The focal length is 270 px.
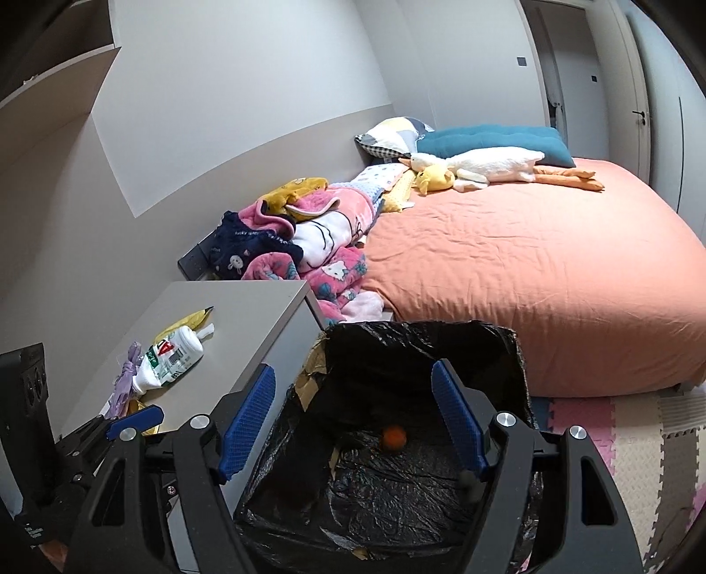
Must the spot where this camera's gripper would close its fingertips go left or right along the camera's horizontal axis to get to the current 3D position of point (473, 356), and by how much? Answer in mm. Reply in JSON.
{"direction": "right", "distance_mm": 181}

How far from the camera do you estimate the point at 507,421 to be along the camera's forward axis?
6.8cm

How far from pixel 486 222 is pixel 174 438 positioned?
1093mm

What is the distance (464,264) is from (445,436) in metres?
0.538

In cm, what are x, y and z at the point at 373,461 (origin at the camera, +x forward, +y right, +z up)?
(44.4, 3.6, -31.1)

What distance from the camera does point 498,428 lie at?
6.6cm

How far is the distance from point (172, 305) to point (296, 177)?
0.823 m

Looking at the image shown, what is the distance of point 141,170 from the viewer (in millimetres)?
512

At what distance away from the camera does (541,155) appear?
3.408 feet

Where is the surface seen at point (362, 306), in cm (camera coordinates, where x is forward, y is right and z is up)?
(75.2, 2.5, -2.7)

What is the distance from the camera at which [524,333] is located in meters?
0.640

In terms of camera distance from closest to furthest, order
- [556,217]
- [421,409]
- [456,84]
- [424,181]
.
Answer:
[421,409], [556,217], [424,181], [456,84]

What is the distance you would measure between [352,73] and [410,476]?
2.275 meters

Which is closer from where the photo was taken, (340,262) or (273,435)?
(273,435)

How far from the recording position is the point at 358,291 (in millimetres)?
808

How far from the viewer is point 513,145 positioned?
121.9 centimetres

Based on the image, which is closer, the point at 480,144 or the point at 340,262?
the point at 340,262

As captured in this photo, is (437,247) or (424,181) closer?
(437,247)

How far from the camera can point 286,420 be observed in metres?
0.363

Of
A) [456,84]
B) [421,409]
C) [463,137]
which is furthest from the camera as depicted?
[456,84]

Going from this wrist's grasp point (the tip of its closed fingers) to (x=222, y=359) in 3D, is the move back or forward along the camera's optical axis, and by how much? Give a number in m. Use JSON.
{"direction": "forward", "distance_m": 0.208}

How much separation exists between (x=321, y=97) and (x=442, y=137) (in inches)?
33.72

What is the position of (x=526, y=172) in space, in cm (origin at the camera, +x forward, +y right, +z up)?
(109.3, 89.5, 64.2)

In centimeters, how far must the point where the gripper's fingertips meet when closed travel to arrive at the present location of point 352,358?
35.1

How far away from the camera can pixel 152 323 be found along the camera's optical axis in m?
0.501

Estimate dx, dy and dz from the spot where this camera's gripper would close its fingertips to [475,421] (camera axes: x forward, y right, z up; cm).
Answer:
(-5.7, 3.7, -0.2)

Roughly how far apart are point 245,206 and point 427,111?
2.273 metres
